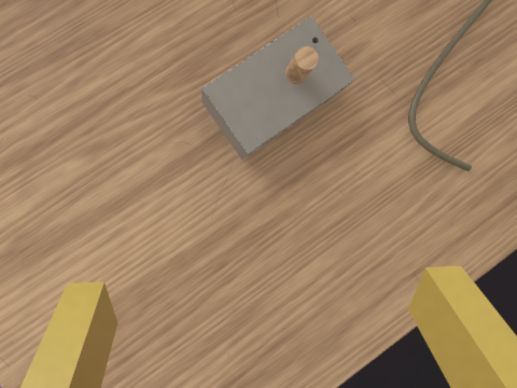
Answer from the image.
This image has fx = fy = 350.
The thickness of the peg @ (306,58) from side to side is 0.5 inches.
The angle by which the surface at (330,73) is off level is 0 degrees.
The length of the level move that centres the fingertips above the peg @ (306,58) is 4.6 inches.
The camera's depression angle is 81 degrees.
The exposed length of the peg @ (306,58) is 1.0 inches.
